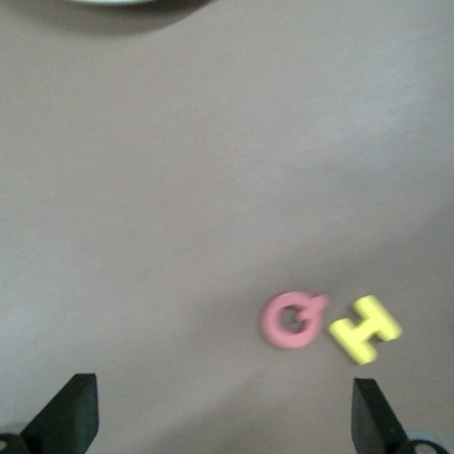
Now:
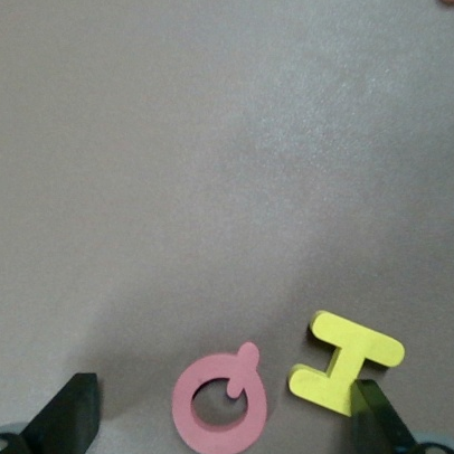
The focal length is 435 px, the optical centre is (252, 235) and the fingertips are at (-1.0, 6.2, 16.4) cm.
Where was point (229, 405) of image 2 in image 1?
[294, 323]
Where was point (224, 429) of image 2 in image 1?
[287, 334]
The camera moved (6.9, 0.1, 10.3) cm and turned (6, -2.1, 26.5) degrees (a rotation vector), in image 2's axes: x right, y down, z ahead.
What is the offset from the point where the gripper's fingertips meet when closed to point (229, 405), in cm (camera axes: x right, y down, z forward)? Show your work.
Same point in image 1: (294, 323)
Lens distortion: small
With the camera's turn undone = (294, 323) rotated by (-6, 2.1, -26.5) degrees = (357, 338)
Parallax in x = 357 − 229 = 128 px
Pixels from centre = 357 − 252 = 105 px
Depth = (focal length × move right − pixels from centre × move ahead) / parallax = (435 × 6.9 − 105 × 10.3) / 128 = (3001.5 − 1081.5) / 128 = 1920 / 128 = 15.0 cm
Right of the camera = (x − centre x) × depth / focal length = (229 − 252) × 15.0 / 435 = -0.8 cm
Down from the camera = (y − centre y) × depth / focal length = (405 − 235) × 15.0 / 435 = 5.9 cm
Offset = (right, down, depth) − fingertips = (-0.8, 5.9, 15.0) − (-1.0, 6.2, 16.4) = (0.2, -0.3, -1.4) cm
If I closed now, would that point be between the fingertips? yes
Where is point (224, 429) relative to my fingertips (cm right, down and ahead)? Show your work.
Same point in image 1: (287, 334)
Lens distortion: small
With the camera's turn undone = (287, 334) rotated by (-6, 2.1, -26.5) degrees = (356, 351)
Parallax in x = 356 − 224 = 132 px
Pixels from centre = 356 − 252 = 104 px
Depth = (focal length × move right − pixels from centre × move ahead) / parallax = (435 × 6.9 − 104 × 10.3) / 132 = (3001.5 − 1071.2) / 132 = 1930.3 / 132 = 14.6 cm
Right of the camera = (x − centre x) × depth / focal length = (224 − 252) × 14.6 / 435 = -0.9 cm
Down from the camera = (y − centre y) × depth / focal length = (429 − 235) × 14.6 / 435 = 6.5 cm
Offset = (right, down, depth) − fingertips = (-0.9, 6.5, 14.6) − (-1.0, 6.2, 16.4) = (0.1, 0.3, -1.8) cm
If I closed now, would that point be between the fingertips? yes
